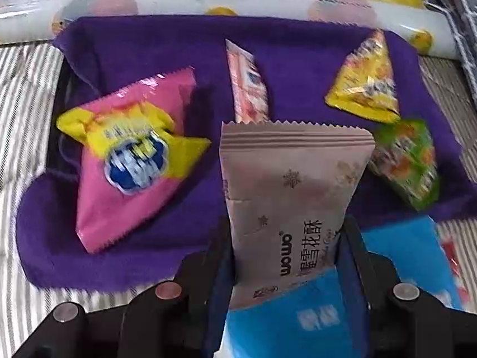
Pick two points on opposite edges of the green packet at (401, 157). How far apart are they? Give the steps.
Real span ≈ 6.6 cm
Endpoints: (396, 121), (408, 202)
Apparent span = √((408 - 396)² + (202 - 121)²) = 82 px
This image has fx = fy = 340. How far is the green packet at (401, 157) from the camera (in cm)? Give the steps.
Distance = focal length · real span / apparent span = 340 · 6.6 / 82 = 27.4 cm
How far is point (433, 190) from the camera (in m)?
0.261
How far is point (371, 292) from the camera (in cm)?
7.4
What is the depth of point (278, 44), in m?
0.328
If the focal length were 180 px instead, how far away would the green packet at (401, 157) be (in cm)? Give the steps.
Distance = focal length · real span / apparent span = 180 · 6.6 / 82 = 14.5 cm
